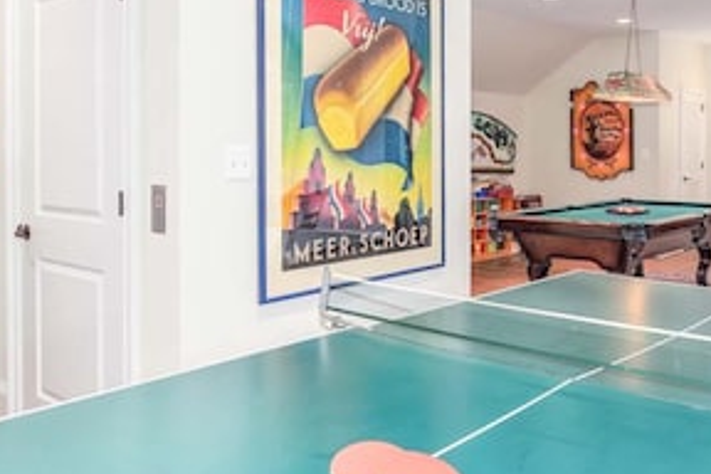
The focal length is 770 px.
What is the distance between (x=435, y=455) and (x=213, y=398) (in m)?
0.52

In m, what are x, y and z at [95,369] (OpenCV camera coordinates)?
(-0.89, 0.45, 2.96)

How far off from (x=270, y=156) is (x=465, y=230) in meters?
1.11

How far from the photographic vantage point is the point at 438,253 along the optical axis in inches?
129

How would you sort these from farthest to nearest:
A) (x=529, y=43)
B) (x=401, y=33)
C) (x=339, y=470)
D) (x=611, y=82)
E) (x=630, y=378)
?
(x=529, y=43) > (x=611, y=82) > (x=401, y=33) > (x=630, y=378) > (x=339, y=470)

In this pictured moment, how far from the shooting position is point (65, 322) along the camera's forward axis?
3.12 metres

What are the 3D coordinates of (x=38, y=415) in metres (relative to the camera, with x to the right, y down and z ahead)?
(-0.54, 0.31, 1.51)

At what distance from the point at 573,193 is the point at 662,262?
4.95 ft

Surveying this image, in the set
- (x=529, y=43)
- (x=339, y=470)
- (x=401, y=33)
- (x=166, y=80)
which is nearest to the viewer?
(x=339, y=470)

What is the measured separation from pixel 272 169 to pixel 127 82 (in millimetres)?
541

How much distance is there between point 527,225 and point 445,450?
3.86 m

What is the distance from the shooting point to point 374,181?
2981 mm

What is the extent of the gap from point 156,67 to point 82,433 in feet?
4.74

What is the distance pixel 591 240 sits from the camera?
4639 millimetres

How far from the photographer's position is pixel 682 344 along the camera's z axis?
1805 millimetres

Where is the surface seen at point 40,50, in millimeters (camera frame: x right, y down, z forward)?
(-1180, -725, 3166)

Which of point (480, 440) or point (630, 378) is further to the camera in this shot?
point (630, 378)

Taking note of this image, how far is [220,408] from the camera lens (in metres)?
1.50

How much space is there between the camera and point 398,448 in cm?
122

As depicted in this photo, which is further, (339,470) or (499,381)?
(499,381)

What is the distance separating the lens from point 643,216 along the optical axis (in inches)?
210

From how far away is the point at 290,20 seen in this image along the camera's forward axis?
8.74ft

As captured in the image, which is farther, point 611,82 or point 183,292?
point 611,82
